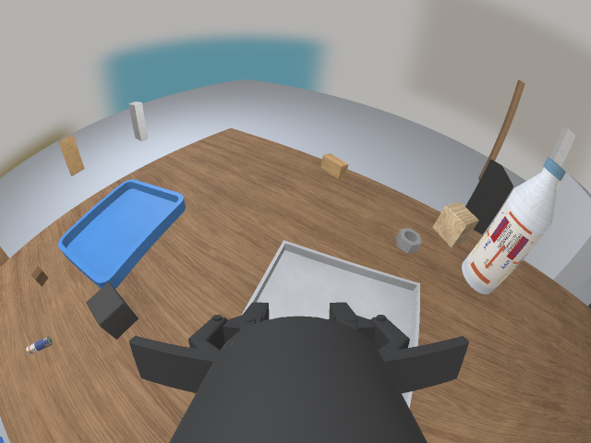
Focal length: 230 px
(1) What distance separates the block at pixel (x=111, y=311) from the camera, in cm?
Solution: 15.7 centimetres.
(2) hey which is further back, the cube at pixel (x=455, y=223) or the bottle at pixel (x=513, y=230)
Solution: The cube.
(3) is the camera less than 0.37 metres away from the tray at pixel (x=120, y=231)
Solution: Yes.
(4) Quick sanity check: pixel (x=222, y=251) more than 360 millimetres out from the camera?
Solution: No.
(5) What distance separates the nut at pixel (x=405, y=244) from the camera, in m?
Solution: 0.294 metres.
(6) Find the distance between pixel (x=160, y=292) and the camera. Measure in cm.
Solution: 21.9 centimetres.
